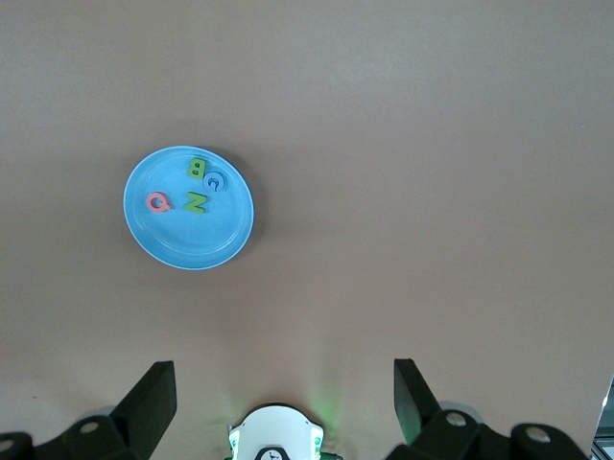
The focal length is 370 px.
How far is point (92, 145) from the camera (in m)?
0.556
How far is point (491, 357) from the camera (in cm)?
70.7
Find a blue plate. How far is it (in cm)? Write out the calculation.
Position in the image: (188, 205)
Endpoints: (124, 207), (252, 207)
Apparent size = 252 − 124 = 128 px
Physical size ≈ 19.5 cm
Depth = focal length × physical size / apparent size = 370 × 19.5 / 128 = 56.4 cm
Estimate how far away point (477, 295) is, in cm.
66.0
